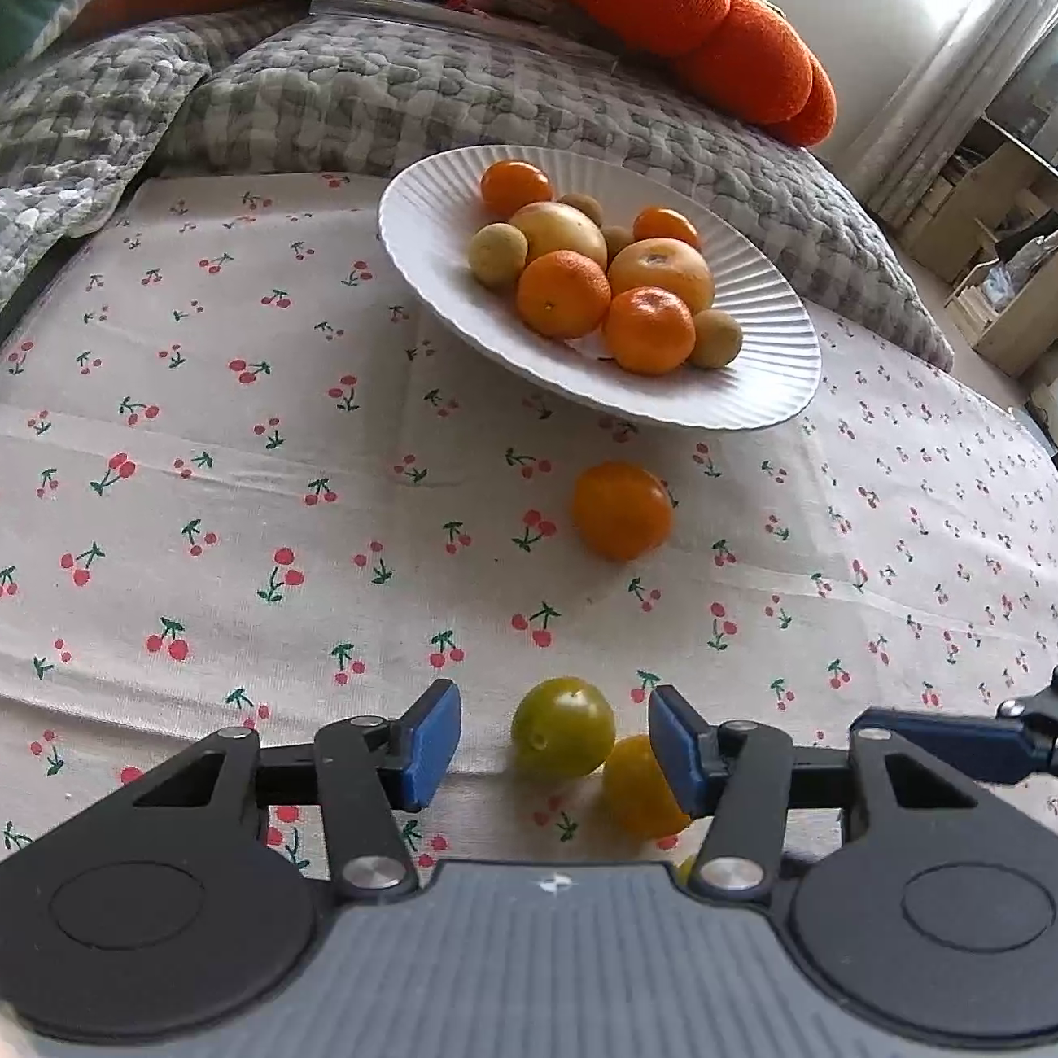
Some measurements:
Which vertical edge of the frame is not the closest one to the white ribbed plate at column 776, row 358, left or right?
left

Ranked by vertical place in the image, with rank 1 nearest the top edge, which of the yellow-orange fruit at column 642, row 785 or the loose orange at column 620, row 509 has the higher-numbered rank?
the yellow-orange fruit

